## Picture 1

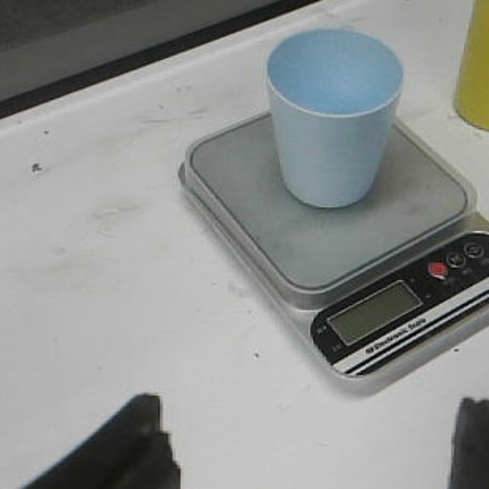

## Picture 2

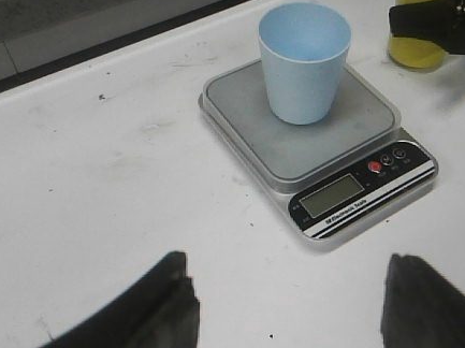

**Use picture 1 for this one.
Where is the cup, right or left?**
right

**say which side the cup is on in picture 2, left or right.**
right

